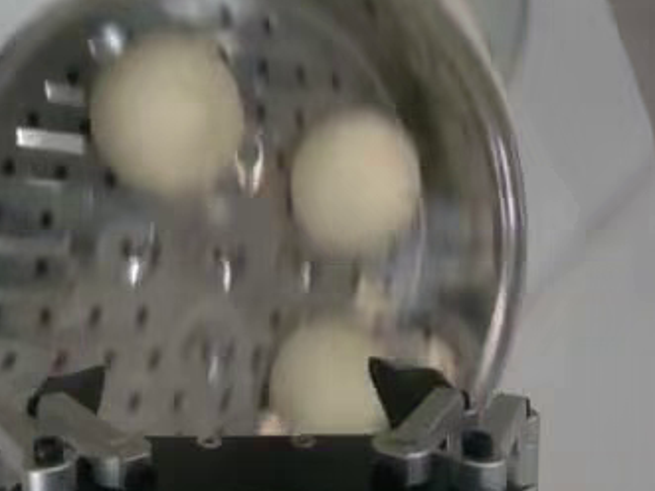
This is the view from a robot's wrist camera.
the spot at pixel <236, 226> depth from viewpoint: 34.8cm
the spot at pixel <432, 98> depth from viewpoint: 35.5cm
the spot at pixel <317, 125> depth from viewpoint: 36.0cm
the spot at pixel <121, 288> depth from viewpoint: 31.7cm
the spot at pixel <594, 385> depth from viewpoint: 60.0cm
